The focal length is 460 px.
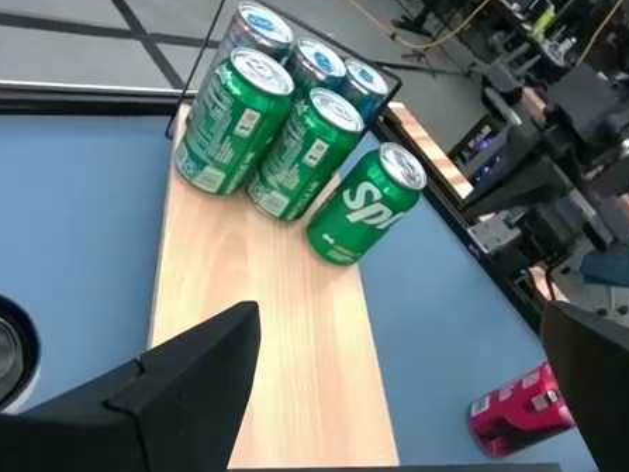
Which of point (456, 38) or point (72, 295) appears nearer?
point (72, 295)

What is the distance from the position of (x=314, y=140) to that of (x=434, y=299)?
1.041 feet

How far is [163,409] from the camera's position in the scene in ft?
0.219

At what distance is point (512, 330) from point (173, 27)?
6.882 feet

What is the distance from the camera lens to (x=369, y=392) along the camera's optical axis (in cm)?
38.2

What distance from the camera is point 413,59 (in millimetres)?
3425

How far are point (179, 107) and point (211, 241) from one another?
6.74 inches

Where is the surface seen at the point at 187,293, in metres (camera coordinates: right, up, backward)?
(-0.094, -0.043, -0.351)

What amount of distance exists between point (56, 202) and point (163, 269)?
118 mm

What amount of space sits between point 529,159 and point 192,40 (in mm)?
2138

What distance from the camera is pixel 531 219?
0.659 m

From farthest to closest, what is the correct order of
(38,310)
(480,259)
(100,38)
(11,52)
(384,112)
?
(100,38) → (11,52) → (384,112) → (480,259) → (38,310)

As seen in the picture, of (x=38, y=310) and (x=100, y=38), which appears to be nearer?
(x=38, y=310)

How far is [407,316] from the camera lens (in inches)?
21.61

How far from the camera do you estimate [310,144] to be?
1.269 ft

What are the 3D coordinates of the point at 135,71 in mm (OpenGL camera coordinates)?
(-674, 626, -1810)

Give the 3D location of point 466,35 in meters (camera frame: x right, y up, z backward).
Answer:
(1.179, 1.550, -3.444)

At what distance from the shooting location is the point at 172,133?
51.2cm

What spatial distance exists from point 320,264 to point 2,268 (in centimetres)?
25.0

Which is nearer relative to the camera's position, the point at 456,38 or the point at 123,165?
the point at 123,165

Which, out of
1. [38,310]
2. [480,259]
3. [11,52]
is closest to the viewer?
[38,310]

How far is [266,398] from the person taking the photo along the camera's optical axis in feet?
1.085

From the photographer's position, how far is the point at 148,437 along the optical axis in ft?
0.207
